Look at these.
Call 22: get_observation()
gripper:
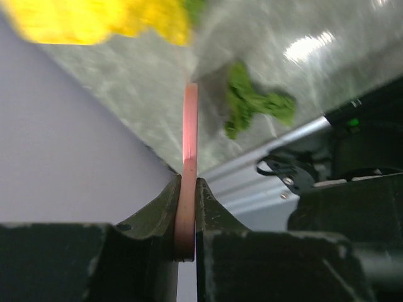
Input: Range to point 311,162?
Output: Approximately 26.2 cm
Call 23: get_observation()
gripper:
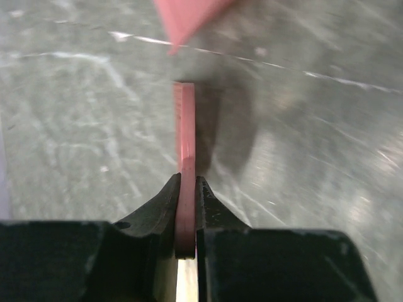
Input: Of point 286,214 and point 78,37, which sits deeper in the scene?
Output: Point 78,37
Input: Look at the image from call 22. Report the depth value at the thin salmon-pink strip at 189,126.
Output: Approximately 16.8 cm
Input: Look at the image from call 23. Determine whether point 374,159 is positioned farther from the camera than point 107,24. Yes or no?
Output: No
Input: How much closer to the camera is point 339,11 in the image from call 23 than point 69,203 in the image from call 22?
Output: 14.3 cm
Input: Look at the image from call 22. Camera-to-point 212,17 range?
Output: Approximately 21.5 cm
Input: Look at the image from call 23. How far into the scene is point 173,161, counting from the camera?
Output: Approximately 28.9 cm
